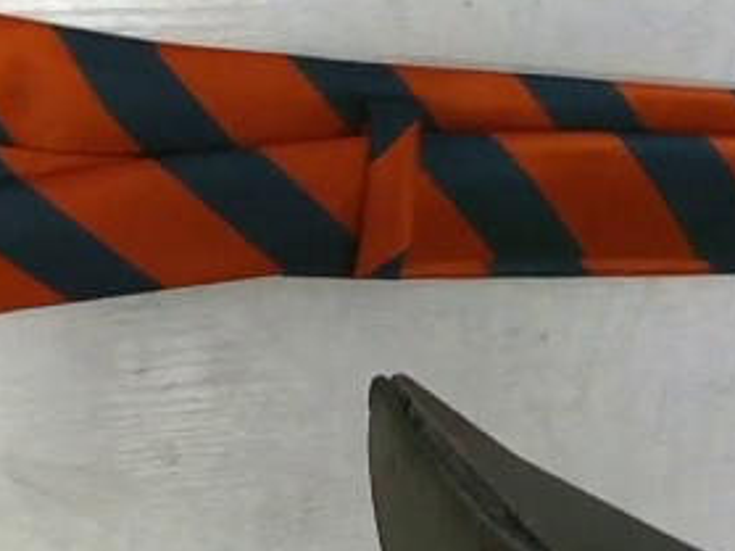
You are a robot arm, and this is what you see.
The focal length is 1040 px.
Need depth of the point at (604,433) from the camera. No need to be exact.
roughly 12 in
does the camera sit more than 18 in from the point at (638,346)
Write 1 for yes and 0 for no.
0
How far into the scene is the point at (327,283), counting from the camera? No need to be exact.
roughly 11 in
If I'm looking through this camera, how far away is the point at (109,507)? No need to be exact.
roughly 11 in
